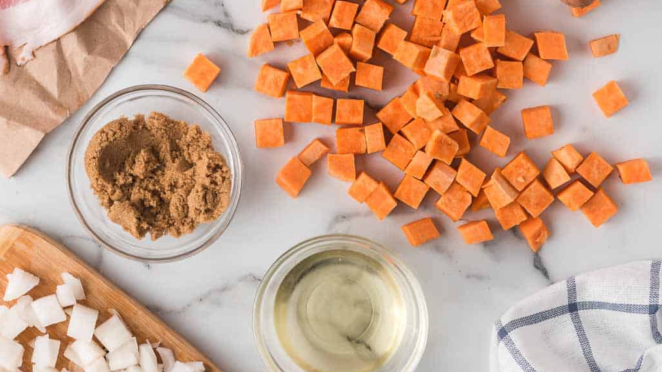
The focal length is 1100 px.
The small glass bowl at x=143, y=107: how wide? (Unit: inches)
3.6 inches
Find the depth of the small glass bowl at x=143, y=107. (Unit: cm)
57.7 centimeters
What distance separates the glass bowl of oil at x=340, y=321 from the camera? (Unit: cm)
56.4 centimeters
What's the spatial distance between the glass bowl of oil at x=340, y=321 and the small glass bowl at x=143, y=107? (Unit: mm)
152 millimeters
